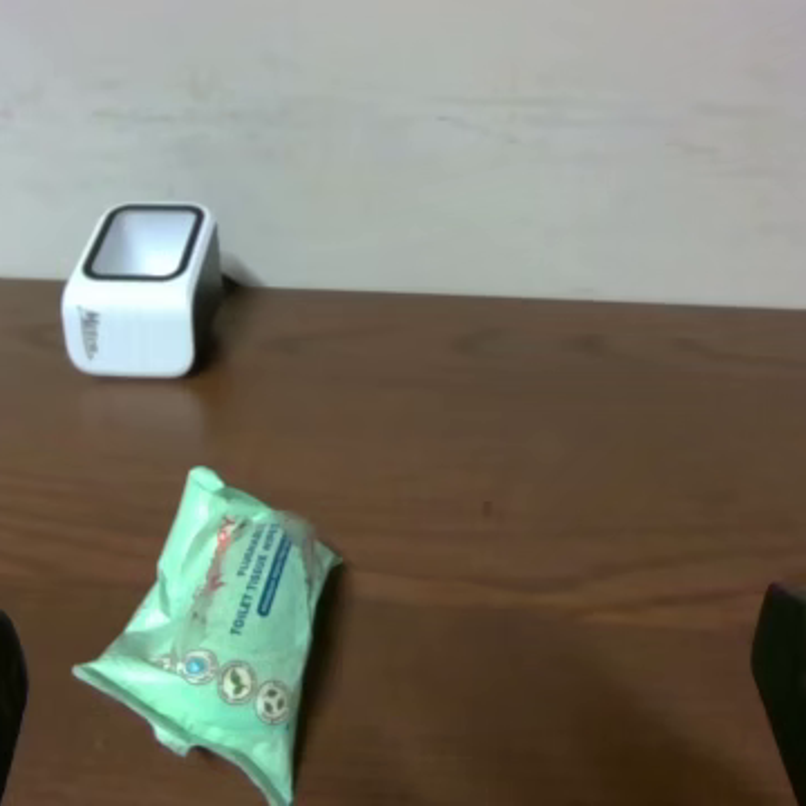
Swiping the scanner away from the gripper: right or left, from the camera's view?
left
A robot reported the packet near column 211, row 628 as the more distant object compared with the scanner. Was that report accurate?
no
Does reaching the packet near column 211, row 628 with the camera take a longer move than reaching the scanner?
no
